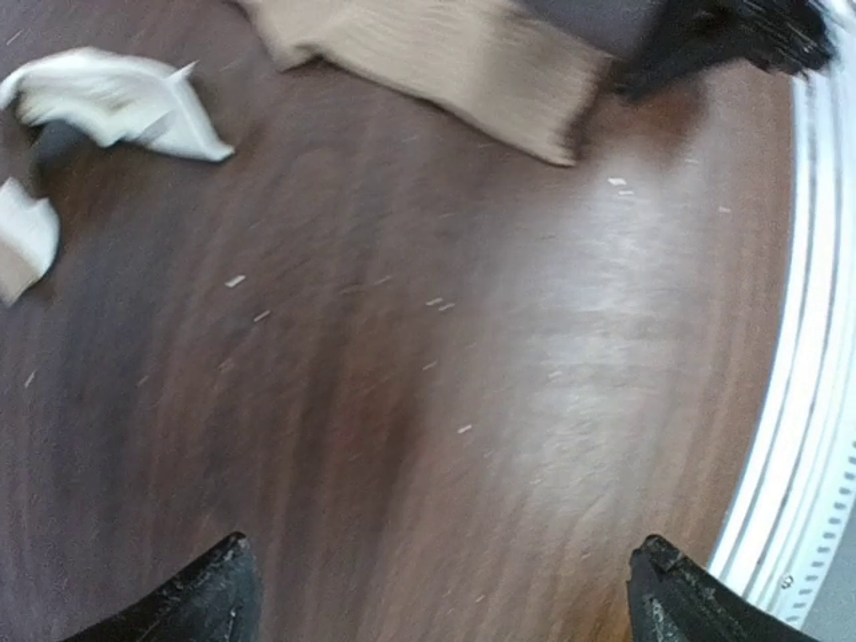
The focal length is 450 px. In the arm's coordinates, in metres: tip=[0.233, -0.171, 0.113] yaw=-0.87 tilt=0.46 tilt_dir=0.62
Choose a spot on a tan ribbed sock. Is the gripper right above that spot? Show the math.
Tan ribbed sock: at (503, 70)
Going straight down, the gripper lands at: (435, 458)
Error right in the image ~ 0.035 m
Error up in the image ~ 0.193 m
Image right, in the arm's axes = (cos(yaw), sin(yaw)) = (cos(-0.87), sin(-0.87)) = (0.645, -0.764)
Image up, in the arm's axes = (-sin(yaw), cos(yaw)) = (0.764, 0.645)
Move = error right * image right + error up * image up = 0.035 * (0.645, -0.764) + 0.193 * (0.764, 0.645) = (0.170, 0.098) m
Goal = tip + move = (0.233, -0.171) + (0.170, 0.098) = (0.403, -0.073) m
Distance to move = sqrt(0.170**2 + 0.098**2) = 0.196 m
Lined up (within 0.02 m)? 0.196 >= 0.02, so no
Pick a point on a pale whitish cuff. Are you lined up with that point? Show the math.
Pale whitish cuff: at (141, 100)
Going straight down, the gripper lands at: (435, 458)
Error right in the image ~ -0.148 m
Error up in the image ~ 0.172 m
Image right, in the arm's axes = (cos(yaw), sin(yaw)) = (cos(-0.87), sin(-0.87)) = (0.645, -0.764)
Image up, in the arm's axes = (-sin(yaw), cos(yaw)) = (0.764, 0.645)
Move = error right * image right + error up * image up = -0.148 * (0.645, -0.764) + 0.172 * (0.764, 0.645) = (0.036, 0.224) m
Goal = tip + move = (0.233, -0.171) + (0.036, 0.224) = (0.269, 0.053) m
Distance to move = sqrt(0.036**2 + 0.224**2) = 0.227 m
Lined up (within 0.02 m)? 0.227 >= 0.02, so no
